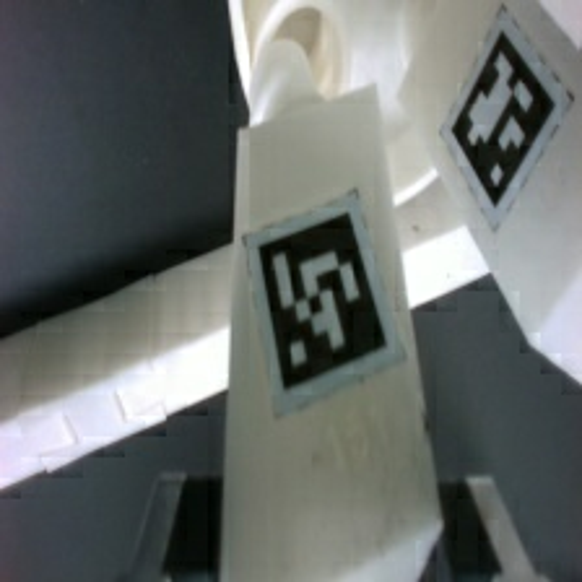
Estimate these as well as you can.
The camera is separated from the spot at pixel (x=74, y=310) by 183 millimetres.
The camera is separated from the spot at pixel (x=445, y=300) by 232 millimetres.
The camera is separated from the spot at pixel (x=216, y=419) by 230 millimetres.
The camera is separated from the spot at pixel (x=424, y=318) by 234 millimetres.
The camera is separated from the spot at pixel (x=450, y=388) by 264 millimetres.
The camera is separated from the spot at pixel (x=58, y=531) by 237 millimetres.
